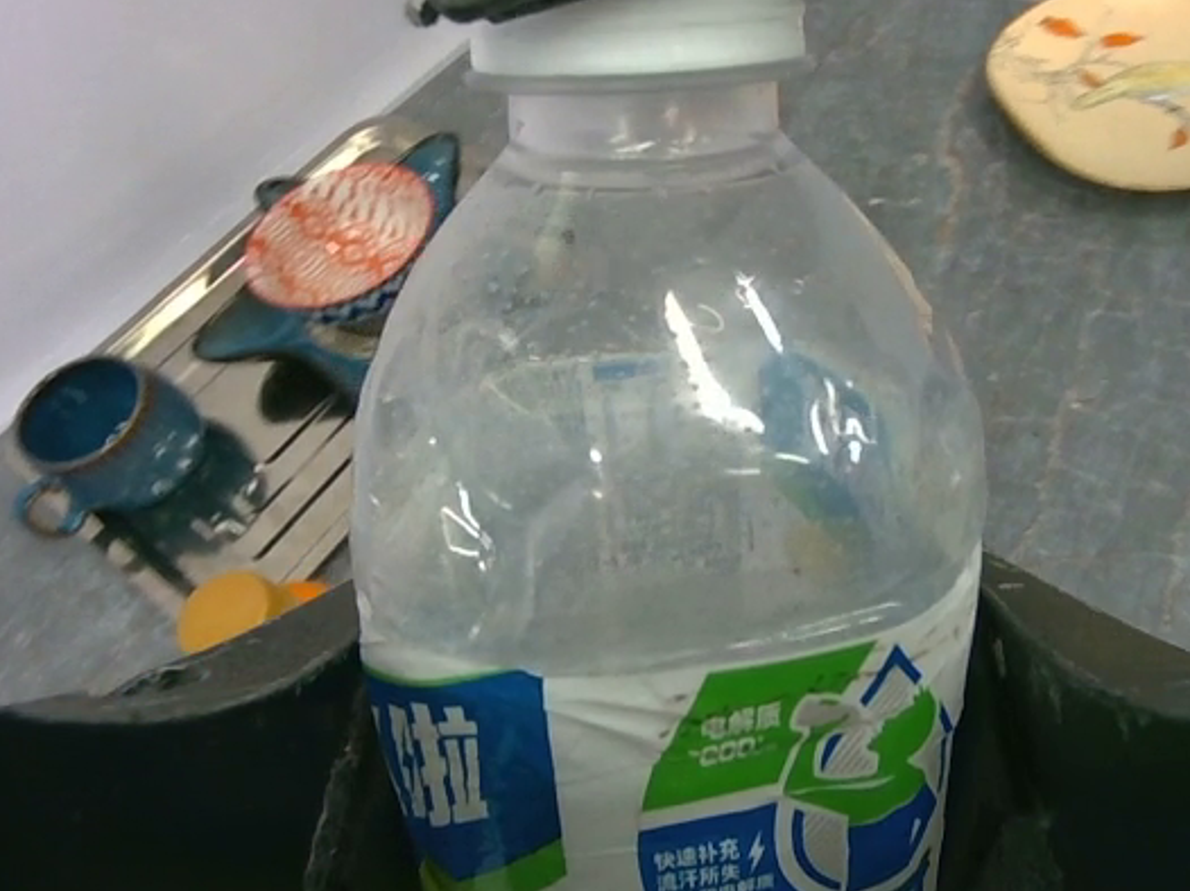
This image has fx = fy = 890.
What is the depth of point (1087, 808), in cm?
7.1
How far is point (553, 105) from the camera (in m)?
0.08
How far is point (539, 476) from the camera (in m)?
0.07
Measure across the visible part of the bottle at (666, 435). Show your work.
Actual size ~ 6.2 cm
Opposite edges: (358, 435), (980, 435)
Apparent size = 980 - 358 = 622 px
